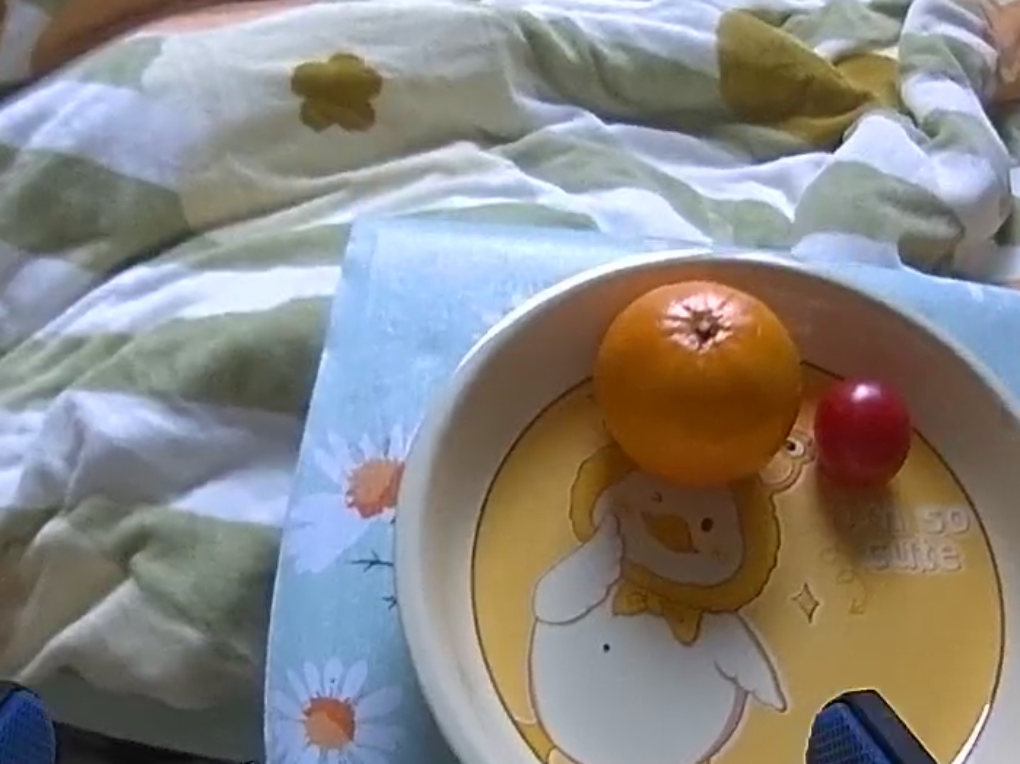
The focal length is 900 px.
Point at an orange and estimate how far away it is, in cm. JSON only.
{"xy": [696, 375], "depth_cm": 22.4}
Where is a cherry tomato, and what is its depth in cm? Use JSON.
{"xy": [858, 420], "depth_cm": 24.2}
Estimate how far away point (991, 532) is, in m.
0.24
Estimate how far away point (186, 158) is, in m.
0.58
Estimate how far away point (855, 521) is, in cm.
25.0
